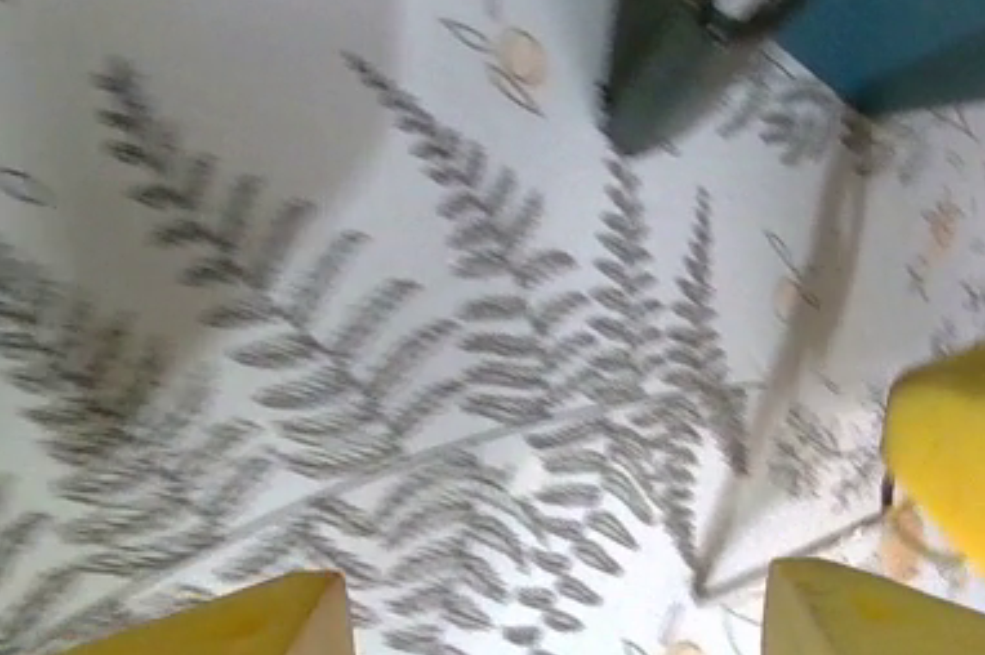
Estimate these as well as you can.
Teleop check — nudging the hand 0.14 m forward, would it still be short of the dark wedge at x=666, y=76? no
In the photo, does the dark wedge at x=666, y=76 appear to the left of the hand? no
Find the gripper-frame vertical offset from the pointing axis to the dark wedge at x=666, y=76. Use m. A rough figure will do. Go 0.03 m up.
